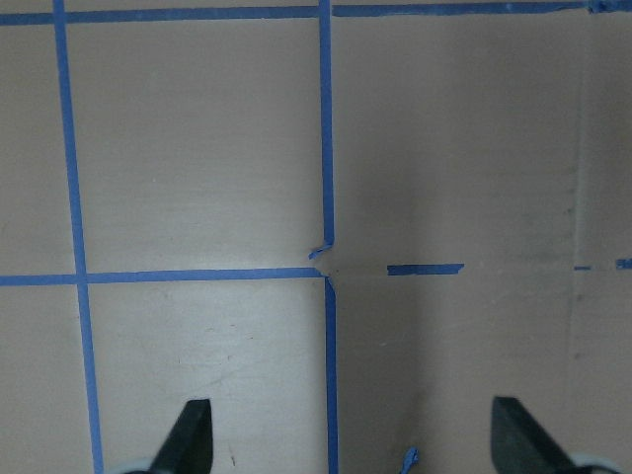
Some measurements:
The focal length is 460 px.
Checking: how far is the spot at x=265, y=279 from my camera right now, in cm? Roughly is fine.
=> 45cm
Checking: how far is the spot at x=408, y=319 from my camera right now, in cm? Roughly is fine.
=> 45cm
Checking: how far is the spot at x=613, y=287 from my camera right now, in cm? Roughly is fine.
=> 45cm
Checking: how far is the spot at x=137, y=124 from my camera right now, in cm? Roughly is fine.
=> 43cm
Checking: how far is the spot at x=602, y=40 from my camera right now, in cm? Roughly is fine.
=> 42cm
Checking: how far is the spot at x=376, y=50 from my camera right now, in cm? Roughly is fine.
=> 42cm
